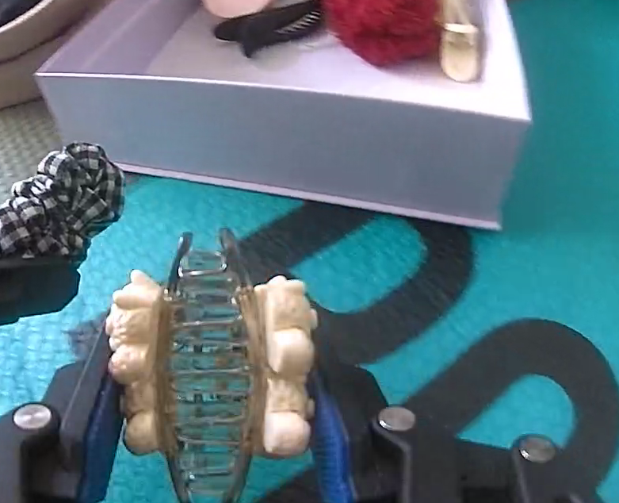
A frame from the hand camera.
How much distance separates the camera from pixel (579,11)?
approx. 34.1 cm
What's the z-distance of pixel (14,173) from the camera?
approx. 24.2 cm
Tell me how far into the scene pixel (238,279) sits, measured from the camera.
approx. 9.9 cm
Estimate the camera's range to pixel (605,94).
approx. 27.5 cm
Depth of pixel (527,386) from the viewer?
approx. 17.4 cm
